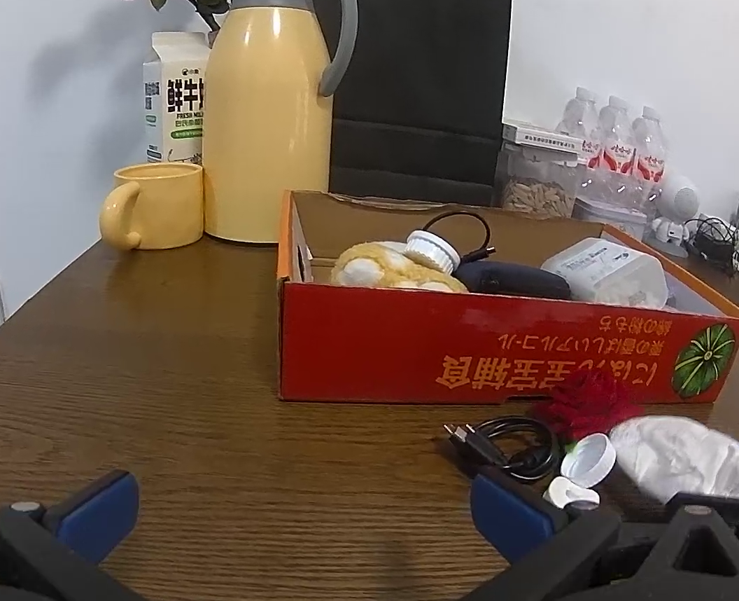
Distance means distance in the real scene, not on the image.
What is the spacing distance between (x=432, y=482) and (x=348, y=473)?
0.134 ft

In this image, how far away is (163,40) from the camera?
0.534 metres

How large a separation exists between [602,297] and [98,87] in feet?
2.456

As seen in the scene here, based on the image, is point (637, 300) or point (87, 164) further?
point (87, 164)

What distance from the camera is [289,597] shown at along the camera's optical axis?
0.169 m

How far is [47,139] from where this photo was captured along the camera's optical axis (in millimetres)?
705

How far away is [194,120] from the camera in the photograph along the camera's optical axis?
0.564 metres

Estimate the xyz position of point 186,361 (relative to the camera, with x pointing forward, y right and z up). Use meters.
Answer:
(0.312, -0.114, -0.038)

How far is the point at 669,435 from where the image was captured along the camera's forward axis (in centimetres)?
22.3

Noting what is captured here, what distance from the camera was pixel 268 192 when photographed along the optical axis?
517 mm

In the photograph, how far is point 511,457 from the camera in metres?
0.260

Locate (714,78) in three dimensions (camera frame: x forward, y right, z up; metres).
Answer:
(0.724, 0.628, 0.406)

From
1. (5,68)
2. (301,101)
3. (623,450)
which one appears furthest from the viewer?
(5,68)

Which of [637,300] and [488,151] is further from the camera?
[488,151]

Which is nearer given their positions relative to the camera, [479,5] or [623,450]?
[623,450]

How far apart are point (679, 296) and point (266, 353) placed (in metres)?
0.336

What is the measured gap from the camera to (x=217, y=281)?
1.437 feet

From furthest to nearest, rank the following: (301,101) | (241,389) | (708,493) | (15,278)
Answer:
1. (15,278)
2. (301,101)
3. (241,389)
4. (708,493)

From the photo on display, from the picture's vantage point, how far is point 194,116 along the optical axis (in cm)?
56.2

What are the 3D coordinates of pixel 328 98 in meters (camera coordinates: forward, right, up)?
(0.516, -0.038, 0.211)

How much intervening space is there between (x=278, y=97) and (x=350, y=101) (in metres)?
0.171

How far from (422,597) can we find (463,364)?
13.6 centimetres

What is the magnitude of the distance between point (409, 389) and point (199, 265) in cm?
26.7
